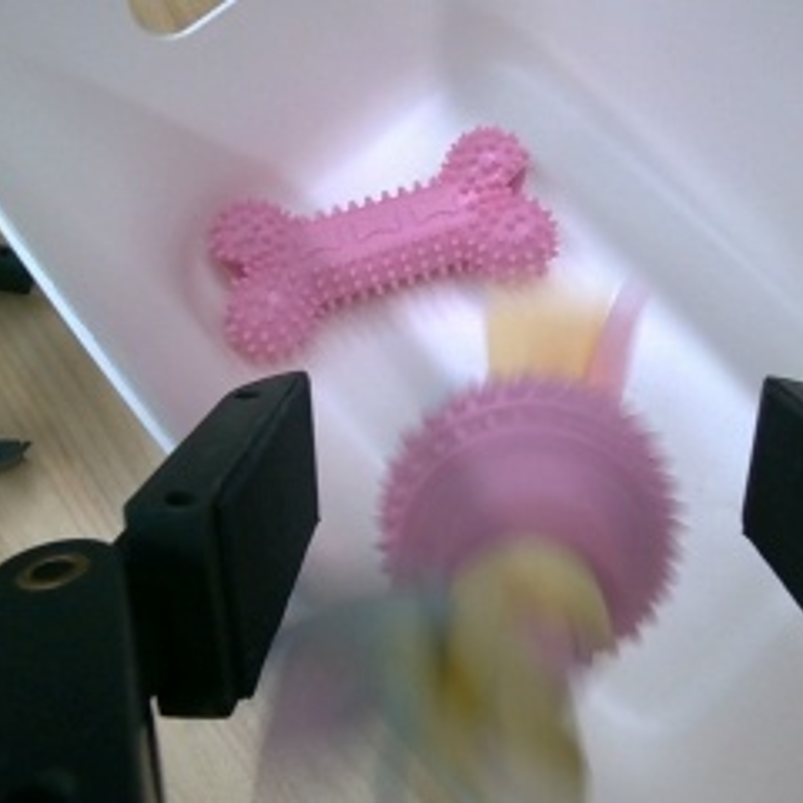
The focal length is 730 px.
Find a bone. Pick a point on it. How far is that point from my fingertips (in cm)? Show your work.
Where the fingertips would meet: at (531, 443), depth ≈ 11.2 cm
Bone: at (386, 242), depth ≈ 24.2 cm
Ahead = object depth - fingertip depth = 24.2 - 11.2 = 13.0 cm
Right of the fingertips ≈ -3.8 cm
Down from the fingertips ≈ -5.9 cm
Straight-line distance = sqrt(ahead^2 + right^2 + down^2) = sqrt(13.0^2 + (-3.8)^2 + (-5.9)^2) = 14.8 cm
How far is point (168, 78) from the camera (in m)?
0.207
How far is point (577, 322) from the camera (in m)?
0.262
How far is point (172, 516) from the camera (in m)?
0.068
